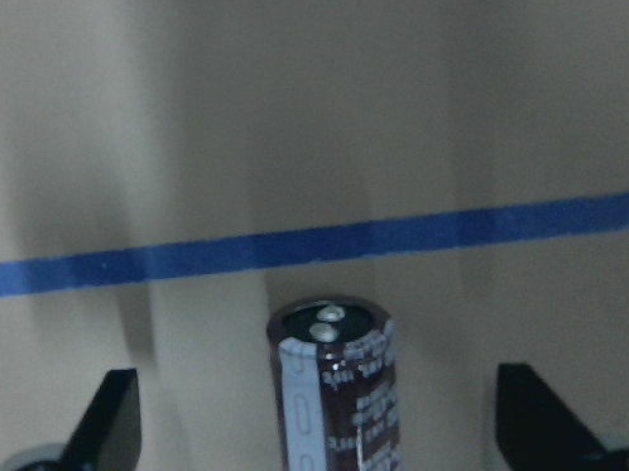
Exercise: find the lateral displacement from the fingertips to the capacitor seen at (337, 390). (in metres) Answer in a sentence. The left/right gap between the gripper fingers and the capacitor seen at (337, 390) measures 0.006 m right.
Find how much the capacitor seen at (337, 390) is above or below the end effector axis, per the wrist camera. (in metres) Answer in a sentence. Aligning the fingers with the capacitor seen at (337, 390), as seen in the wrist camera, takes a vertical move of 0.001 m down.
